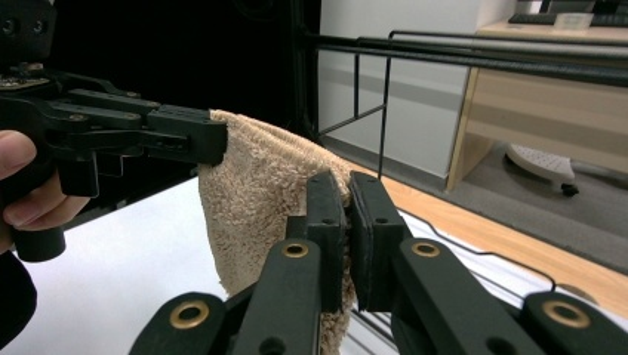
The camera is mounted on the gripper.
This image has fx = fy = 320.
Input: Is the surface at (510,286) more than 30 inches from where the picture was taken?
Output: no
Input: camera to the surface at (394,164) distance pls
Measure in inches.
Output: Around 67.1 inches.
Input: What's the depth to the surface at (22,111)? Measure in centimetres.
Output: Maybe 14.3 centimetres.
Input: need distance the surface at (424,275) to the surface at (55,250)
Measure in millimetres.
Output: The distance is about 244 millimetres.
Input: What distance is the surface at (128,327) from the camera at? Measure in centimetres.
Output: I'd say 33.6 centimetres.
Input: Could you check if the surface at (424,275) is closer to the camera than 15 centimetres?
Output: yes
